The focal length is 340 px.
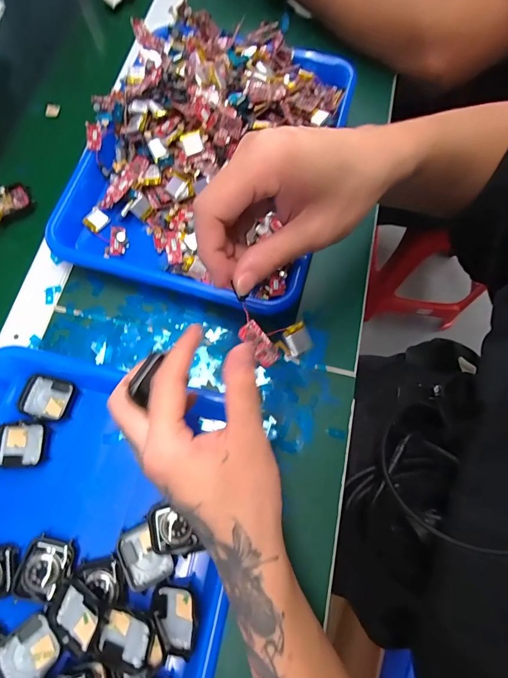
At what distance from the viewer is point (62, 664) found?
0.213 meters

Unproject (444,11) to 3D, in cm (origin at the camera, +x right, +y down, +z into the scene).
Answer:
(19.7, -33.9, 40.5)

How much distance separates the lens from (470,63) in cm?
44.7

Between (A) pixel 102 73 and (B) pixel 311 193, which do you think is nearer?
(B) pixel 311 193

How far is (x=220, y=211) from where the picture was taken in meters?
0.187

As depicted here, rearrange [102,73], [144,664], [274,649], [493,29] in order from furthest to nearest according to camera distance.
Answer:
[102,73] → [493,29] → [144,664] → [274,649]

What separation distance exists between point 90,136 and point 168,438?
0.339 meters

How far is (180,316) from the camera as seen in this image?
334 millimetres

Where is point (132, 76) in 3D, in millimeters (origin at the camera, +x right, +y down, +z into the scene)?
(-124, -258, 358)

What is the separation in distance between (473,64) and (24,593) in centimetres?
69.6

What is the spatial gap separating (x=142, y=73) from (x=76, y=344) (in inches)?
10.97

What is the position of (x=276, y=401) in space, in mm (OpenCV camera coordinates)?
(19, 60, 312)

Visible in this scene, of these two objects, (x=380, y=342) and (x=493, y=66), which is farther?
(x=380, y=342)

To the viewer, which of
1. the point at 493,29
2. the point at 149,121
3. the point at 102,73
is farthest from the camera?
the point at 102,73

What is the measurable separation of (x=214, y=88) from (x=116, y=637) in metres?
0.465

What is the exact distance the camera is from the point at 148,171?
1.140 feet

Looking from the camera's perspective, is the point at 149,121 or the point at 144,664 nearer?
the point at 144,664

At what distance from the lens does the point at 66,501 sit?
263 mm

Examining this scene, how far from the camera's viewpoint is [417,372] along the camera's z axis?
444 mm

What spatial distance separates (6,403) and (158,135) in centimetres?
28.5

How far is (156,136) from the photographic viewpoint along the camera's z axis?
0.341m

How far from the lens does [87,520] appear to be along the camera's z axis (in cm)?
26.0

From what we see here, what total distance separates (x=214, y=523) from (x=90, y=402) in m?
0.180
